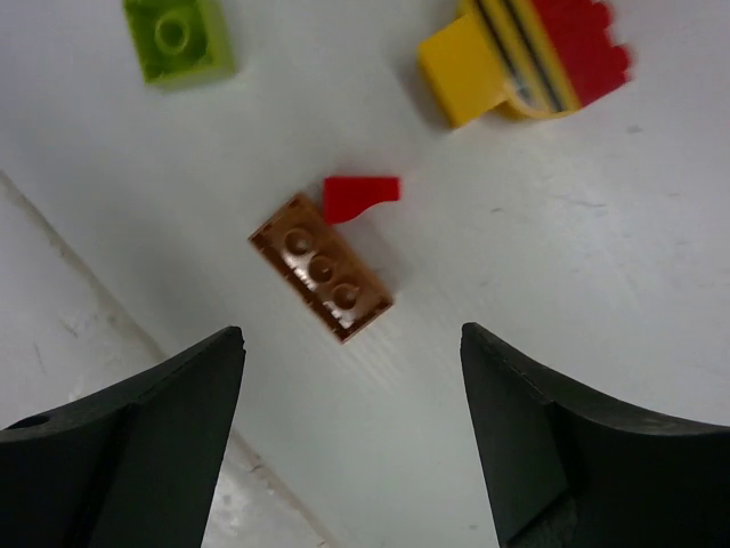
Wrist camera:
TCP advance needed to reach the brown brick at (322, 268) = 5.2 cm
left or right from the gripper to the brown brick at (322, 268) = left
